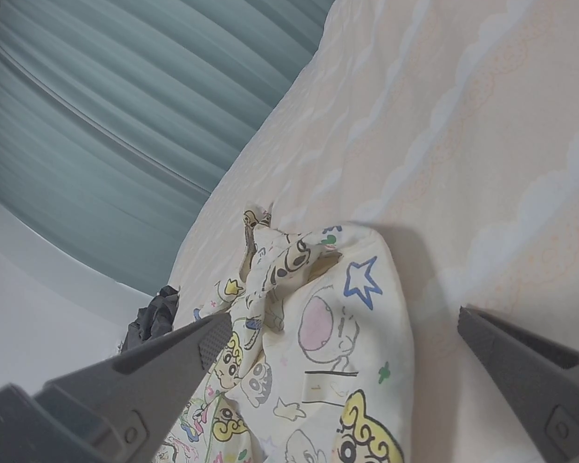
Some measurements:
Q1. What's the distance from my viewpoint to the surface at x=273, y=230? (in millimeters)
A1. Approximately 271 mm.

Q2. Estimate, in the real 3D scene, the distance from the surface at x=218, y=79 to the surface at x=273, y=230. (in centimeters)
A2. Best guess: 137.5 cm.

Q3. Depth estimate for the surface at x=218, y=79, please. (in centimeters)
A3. 124.8 cm or so.

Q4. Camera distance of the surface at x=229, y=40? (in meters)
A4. 1.098 m from the camera.

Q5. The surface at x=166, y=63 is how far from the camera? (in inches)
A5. It's about 45.8 in away.

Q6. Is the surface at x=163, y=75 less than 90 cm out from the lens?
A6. nope

